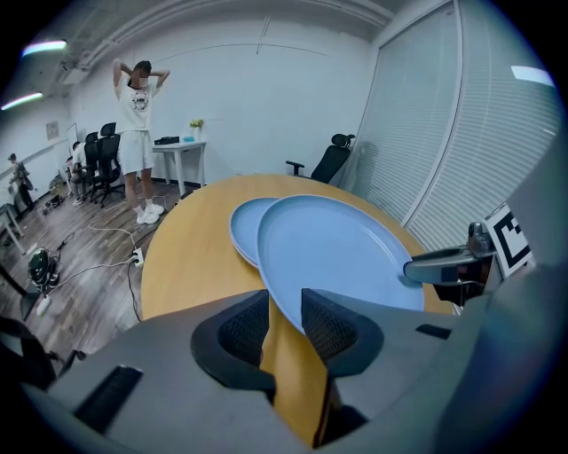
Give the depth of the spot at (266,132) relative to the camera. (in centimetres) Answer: Approx. 159.9 centimetres.
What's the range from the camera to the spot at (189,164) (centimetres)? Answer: Approx. 181.6 centimetres.
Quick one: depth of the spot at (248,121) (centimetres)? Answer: Approx. 151.9 centimetres.
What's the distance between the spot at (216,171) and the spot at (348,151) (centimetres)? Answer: Approx. 188.5 centimetres.
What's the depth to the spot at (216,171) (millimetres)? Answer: Approx. 1922 millimetres.
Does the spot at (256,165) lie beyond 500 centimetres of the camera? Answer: No.
